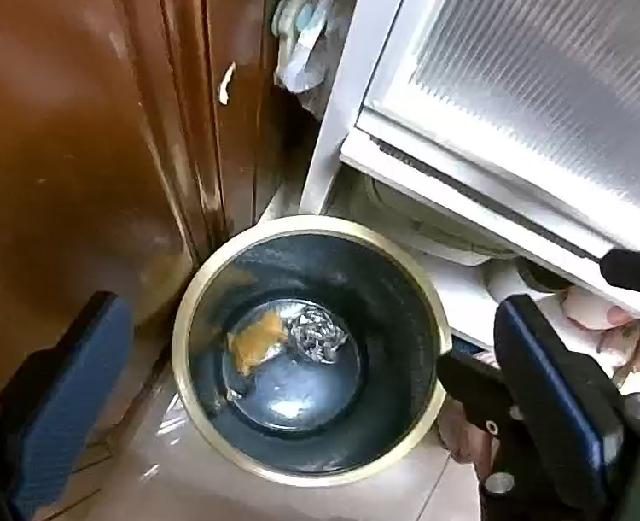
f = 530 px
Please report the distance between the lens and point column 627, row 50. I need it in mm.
182 millimetres

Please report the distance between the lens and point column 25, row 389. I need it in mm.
84 millimetres

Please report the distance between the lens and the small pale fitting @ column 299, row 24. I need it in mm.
286 millimetres

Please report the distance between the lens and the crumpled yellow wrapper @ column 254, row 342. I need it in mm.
653 millimetres

